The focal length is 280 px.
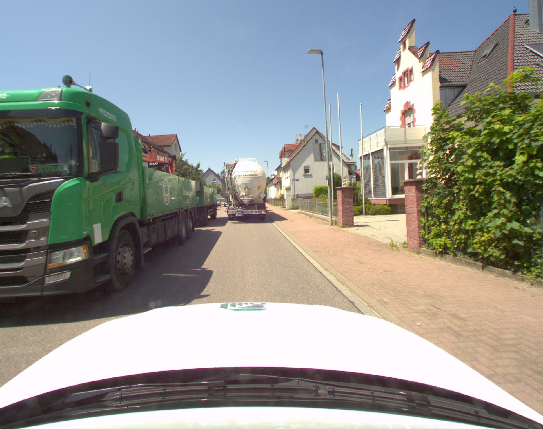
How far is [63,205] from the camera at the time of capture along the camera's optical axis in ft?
12.3

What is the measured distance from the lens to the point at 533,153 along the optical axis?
4648mm

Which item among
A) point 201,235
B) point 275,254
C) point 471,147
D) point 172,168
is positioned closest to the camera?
point 471,147

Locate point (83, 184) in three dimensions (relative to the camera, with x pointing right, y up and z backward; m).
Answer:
(-2.58, 0.40, -3.53)

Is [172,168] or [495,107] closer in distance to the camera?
[495,107]

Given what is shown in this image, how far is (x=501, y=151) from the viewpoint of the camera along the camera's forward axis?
512 centimetres

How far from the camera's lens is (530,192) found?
15.4ft

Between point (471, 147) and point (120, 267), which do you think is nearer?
point (120, 267)

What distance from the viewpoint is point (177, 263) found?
6.37 metres

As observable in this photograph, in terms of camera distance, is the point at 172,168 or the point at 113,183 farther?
the point at 172,168

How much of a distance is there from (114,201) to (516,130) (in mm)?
6592

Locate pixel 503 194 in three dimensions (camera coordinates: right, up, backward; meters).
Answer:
(3.72, 0.35, -5.07)

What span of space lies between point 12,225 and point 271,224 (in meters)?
12.7

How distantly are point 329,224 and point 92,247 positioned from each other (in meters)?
11.1

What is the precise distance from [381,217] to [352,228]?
17.3ft

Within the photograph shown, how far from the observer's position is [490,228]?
5.18 metres

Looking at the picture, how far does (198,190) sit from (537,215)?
1087cm

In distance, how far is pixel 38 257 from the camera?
12.3 ft

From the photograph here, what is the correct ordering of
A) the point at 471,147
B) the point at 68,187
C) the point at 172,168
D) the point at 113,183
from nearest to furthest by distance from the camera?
the point at 68,187, the point at 113,183, the point at 471,147, the point at 172,168

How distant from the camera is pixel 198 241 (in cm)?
967

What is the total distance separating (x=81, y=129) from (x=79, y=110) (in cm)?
45

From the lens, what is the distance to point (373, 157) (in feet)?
68.2

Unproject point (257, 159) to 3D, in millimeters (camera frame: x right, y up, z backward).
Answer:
(-994, 3270, -16814)
